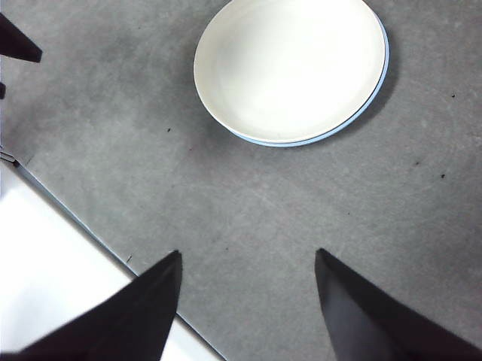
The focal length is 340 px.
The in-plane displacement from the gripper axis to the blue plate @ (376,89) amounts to 125 mm to the right and 35 mm up.
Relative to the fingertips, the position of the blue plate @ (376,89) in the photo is higher.
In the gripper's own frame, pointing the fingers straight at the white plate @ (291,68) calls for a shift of 50 mm to the right and 50 mm up.
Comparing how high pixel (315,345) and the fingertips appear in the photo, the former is lower.
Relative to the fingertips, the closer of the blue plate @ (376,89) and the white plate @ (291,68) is the blue plate.
